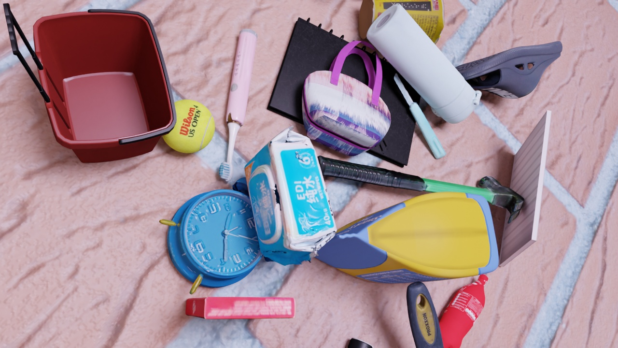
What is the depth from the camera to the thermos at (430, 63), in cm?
67.7
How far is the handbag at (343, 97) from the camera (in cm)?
64.0
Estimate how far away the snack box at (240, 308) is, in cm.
47.5
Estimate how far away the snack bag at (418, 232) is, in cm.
55.3
